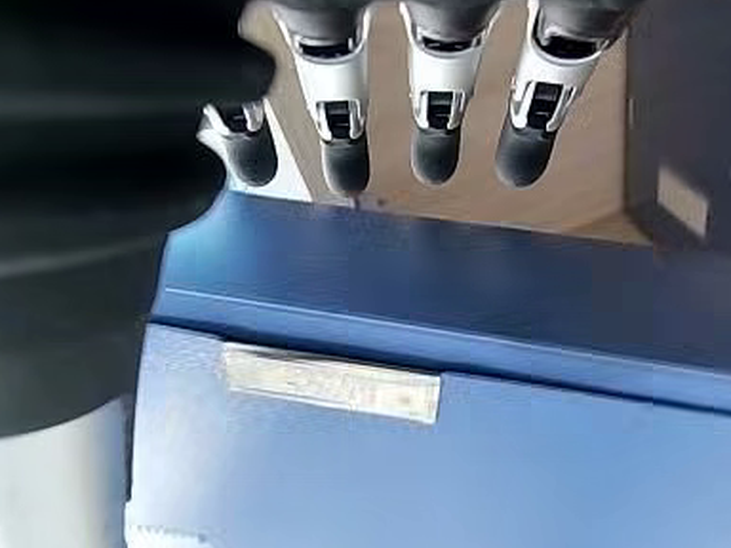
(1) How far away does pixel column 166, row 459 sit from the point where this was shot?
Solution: ~0.147 m.
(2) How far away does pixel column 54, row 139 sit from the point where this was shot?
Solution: ~0.060 m.
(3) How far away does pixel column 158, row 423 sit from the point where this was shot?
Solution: ~0.141 m.
